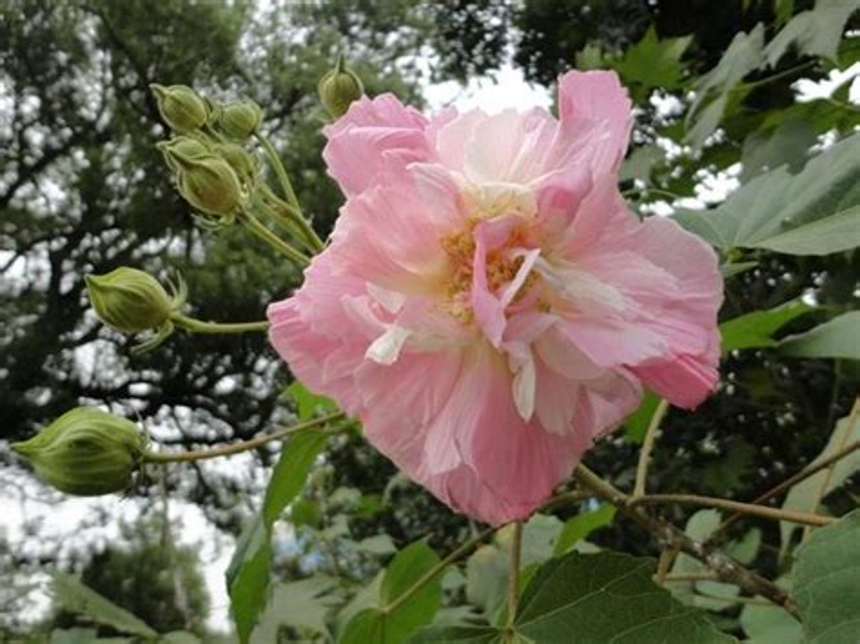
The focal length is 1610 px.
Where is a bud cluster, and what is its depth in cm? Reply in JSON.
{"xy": [209, 151], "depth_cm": 46.3}
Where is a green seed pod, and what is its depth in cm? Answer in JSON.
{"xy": [86, 452], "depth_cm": 42.5}
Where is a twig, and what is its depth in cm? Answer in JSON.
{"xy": [688, 543], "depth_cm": 43.0}
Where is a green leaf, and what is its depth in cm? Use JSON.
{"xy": [723, 86], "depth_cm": 71.2}
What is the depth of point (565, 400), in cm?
36.3
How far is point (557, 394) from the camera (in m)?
0.363
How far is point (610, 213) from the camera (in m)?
0.367
